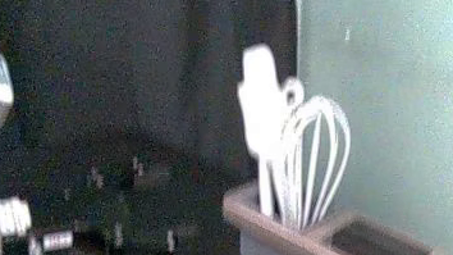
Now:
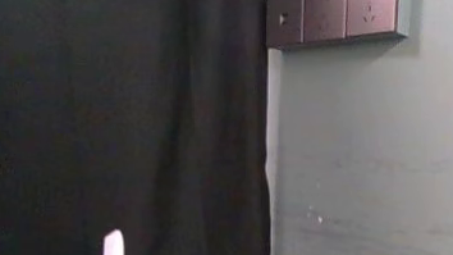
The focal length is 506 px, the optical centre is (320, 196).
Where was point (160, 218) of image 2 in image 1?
[195, 27]
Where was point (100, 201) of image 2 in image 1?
[139, 10]
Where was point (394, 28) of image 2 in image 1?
out of view
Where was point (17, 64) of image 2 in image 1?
out of view
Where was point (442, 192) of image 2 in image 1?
out of view
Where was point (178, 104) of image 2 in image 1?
out of view
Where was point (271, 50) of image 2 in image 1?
out of view
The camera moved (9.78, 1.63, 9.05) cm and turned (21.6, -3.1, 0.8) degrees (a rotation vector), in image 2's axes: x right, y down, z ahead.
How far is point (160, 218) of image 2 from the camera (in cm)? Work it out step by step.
In image 1: (195, 27)
Lens distortion: small
Without the rotation = (195, 27) rotated by (-21.6, 3.1, -0.8) degrees = (228, 226)
Shift in x = 228 − 160 = 68 px
Pixels from centre = 228 − 320 = -92 px
Depth = (focal length × move right − pixels from centre × move ahead) / shift = (506 × 9.78 − (-92) × 9.05) / 68 = (4948.68 − (-832.6)) / 68 = 5781.28 / 68 = 85.0 cm
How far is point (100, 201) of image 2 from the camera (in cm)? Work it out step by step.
In image 1: (139, 10)
Lens distortion: small
Without the rotation = (139, 10) rotated by (-21.6, 3.1, -0.8) degrees = (178, 212)
Shift in x = 178 − 100 = 78 px
Pixels from centre = 178 − 320 = -142 px
Depth = (focal length × move right − pixels from centre × move ahead) / shift = (506 × 9.78 − (-142) × 9.05) / 78 = (4948.68 − (-1285.1)) / 78 = 6233.78 / 78 = 79.9 cm
